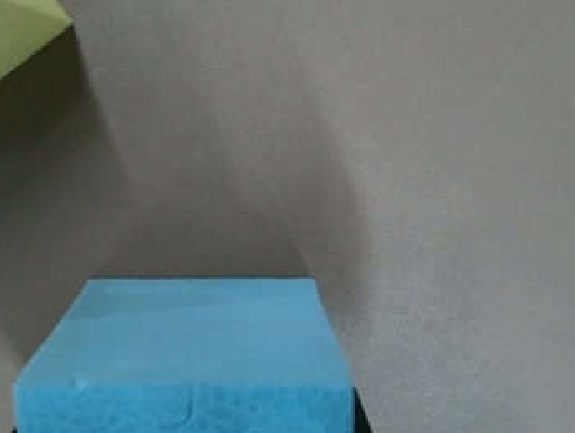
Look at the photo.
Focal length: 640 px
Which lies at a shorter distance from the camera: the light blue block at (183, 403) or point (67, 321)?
The light blue block at (183, 403).
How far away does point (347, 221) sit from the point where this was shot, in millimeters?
170 mm.
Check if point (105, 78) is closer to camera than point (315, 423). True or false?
False.
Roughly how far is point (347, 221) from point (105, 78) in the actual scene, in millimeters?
72 mm.
